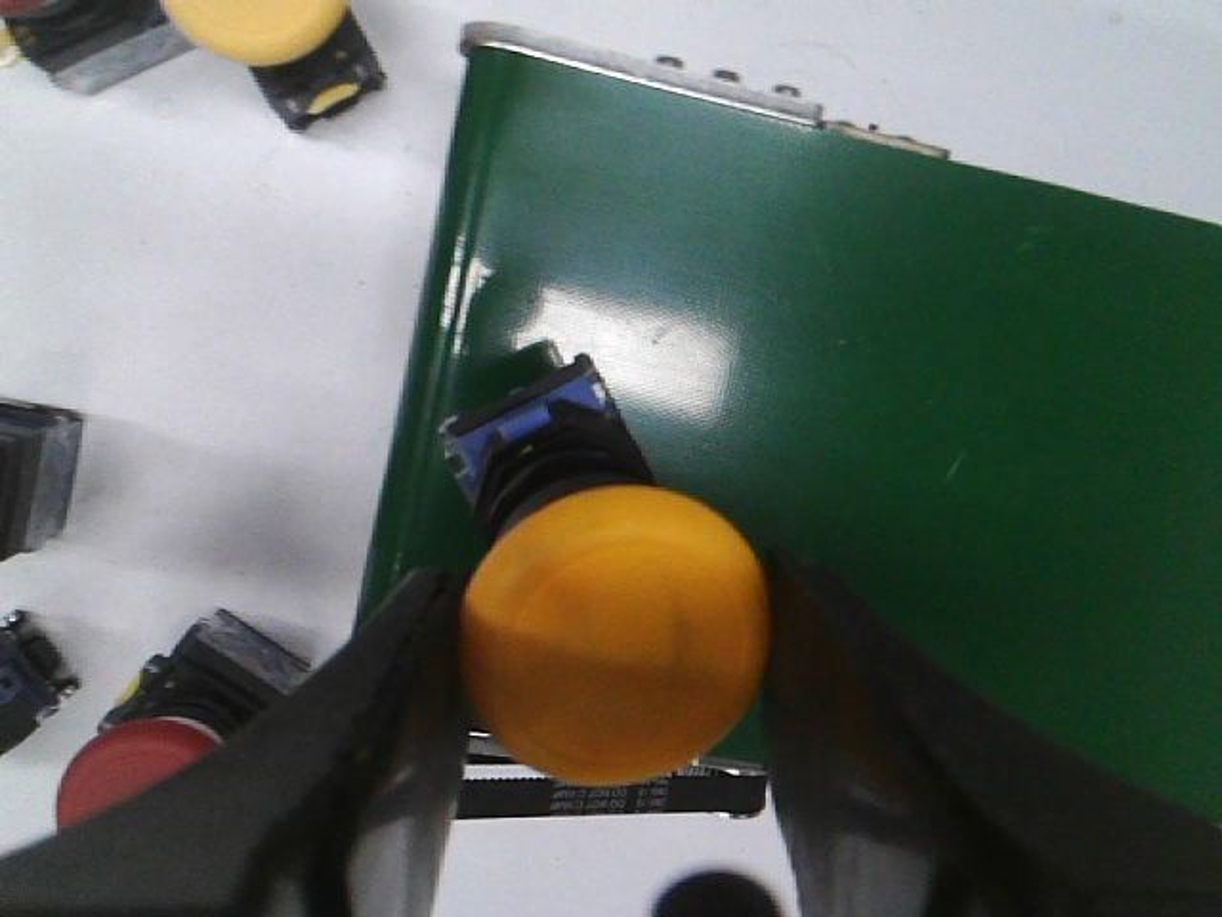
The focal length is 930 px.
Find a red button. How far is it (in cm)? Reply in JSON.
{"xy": [134, 755], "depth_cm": 19.8}
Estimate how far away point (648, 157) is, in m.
0.21
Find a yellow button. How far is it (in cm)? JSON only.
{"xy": [613, 644], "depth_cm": 11.2}
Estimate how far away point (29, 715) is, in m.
0.24
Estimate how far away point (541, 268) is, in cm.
20.6
